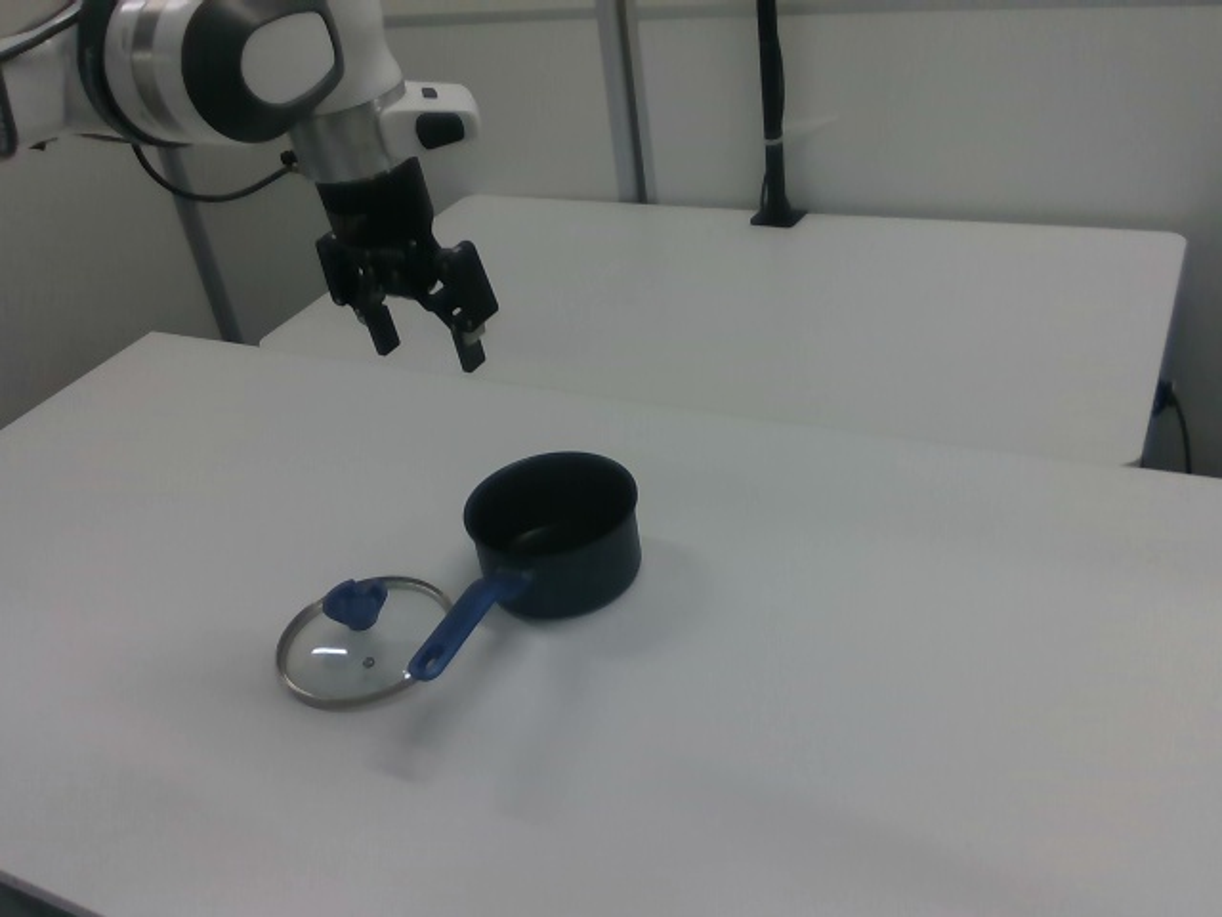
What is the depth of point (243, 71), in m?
0.670
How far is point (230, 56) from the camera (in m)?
0.664
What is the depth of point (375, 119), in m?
0.775
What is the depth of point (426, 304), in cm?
85.9
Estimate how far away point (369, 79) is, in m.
0.765
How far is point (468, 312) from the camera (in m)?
0.846
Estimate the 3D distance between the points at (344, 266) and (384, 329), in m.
0.060
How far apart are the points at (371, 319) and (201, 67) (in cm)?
28.7
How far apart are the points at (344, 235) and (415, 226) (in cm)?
5.1
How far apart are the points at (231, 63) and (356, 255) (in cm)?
22.7
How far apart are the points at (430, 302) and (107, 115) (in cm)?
24.5
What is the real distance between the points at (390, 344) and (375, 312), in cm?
3.2
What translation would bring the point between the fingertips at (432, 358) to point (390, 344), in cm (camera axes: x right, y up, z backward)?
-3.7, 1.3, -2.1
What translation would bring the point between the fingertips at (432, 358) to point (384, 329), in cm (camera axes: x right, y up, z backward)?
-4.0, 2.4, -1.2
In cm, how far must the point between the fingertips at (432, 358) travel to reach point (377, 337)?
4.9
